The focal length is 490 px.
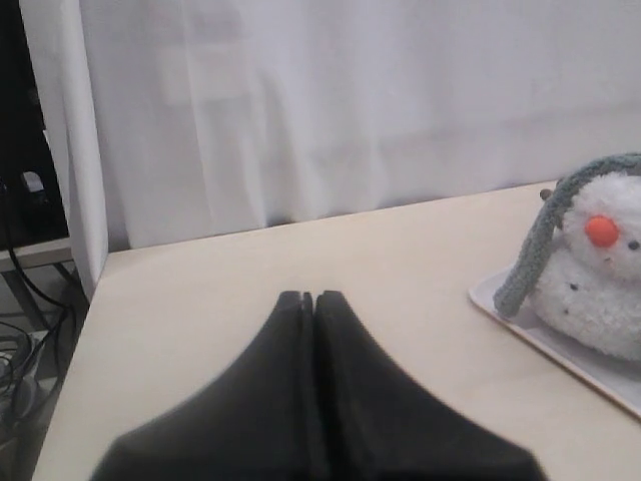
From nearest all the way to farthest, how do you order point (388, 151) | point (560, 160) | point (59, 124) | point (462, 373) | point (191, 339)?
point (462, 373) < point (191, 339) < point (59, 124) < point (388, 151) < point (560, 160)

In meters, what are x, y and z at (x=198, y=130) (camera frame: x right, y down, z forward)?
(-0.166, -0.121, 0.684)

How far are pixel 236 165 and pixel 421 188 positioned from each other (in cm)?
31.0

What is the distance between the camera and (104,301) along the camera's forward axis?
0.660 metres

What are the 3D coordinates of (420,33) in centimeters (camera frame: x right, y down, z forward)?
(14.5, -26.4, 71.0)

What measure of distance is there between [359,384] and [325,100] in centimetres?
67.2

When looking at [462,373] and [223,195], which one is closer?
[462,373]

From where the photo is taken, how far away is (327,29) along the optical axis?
2.209 feet

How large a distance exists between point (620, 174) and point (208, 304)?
47.9 cm

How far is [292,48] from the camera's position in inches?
26.32

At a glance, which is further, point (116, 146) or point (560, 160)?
point (560, 160)

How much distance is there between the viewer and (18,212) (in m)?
0.813

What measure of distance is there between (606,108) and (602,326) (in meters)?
0.507

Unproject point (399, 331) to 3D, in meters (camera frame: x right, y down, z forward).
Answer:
(0.092, 0.129, 0.564)

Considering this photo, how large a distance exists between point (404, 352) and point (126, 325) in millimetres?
339

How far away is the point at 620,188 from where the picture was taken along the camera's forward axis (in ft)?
1.450

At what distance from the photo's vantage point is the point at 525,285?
518 mm

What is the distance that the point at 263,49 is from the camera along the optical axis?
2.152 ft

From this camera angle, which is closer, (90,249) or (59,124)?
(59,124)

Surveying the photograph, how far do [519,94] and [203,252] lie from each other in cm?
54.9

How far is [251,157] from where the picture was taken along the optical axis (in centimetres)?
72.6

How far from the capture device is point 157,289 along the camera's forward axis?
2.212ft

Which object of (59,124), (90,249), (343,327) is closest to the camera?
(343,327)
